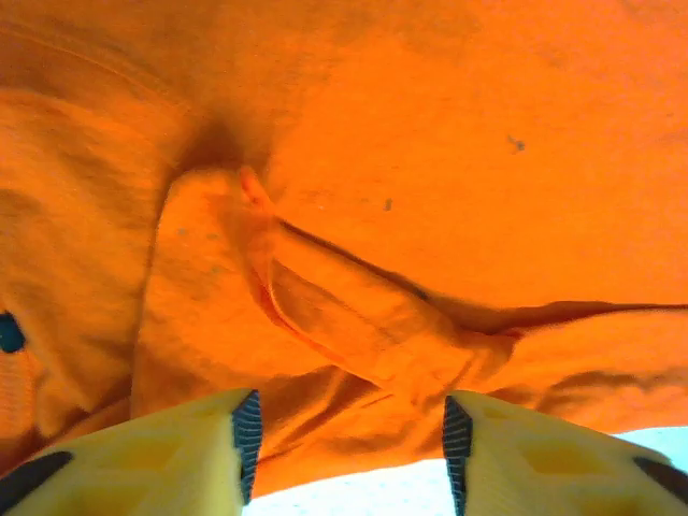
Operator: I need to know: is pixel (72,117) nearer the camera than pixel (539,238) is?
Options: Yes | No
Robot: Yes
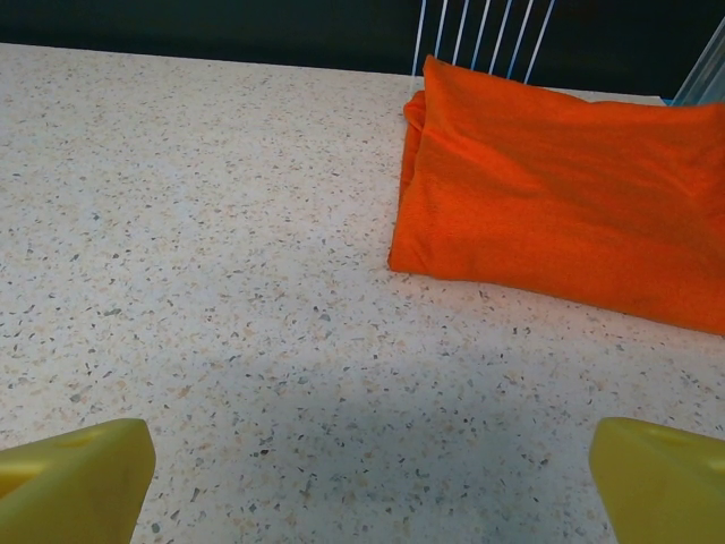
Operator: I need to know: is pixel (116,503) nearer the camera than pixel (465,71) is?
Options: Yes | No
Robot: Yes
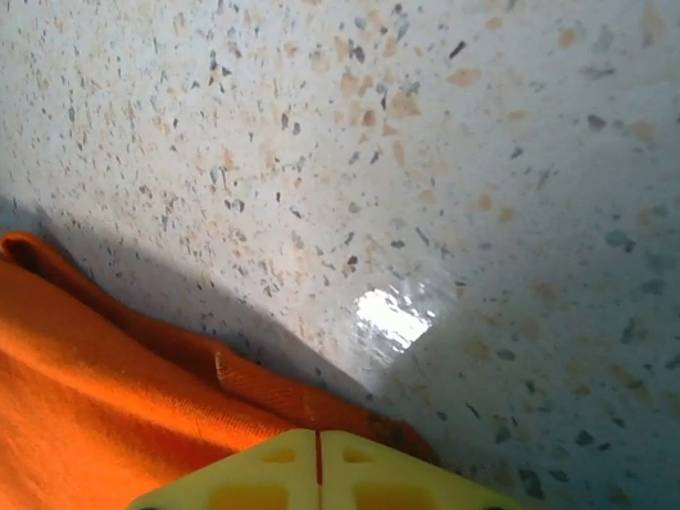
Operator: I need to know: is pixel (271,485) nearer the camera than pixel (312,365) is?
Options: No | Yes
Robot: Yes
